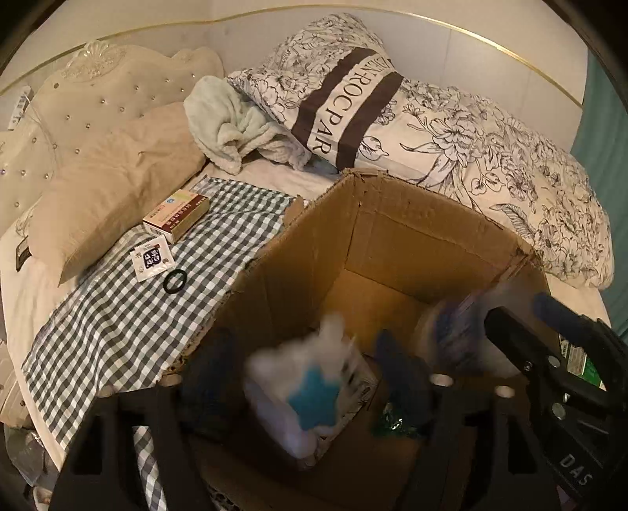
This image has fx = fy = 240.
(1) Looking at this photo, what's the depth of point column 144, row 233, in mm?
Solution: about 341mm
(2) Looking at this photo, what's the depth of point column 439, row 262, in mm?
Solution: about 244mm
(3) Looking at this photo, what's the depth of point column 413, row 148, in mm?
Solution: about 342mm
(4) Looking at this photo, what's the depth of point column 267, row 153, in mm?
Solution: about 539mm
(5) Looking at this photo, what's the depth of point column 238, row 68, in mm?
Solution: about 1057mm
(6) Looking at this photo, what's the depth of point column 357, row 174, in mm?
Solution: about 222mm
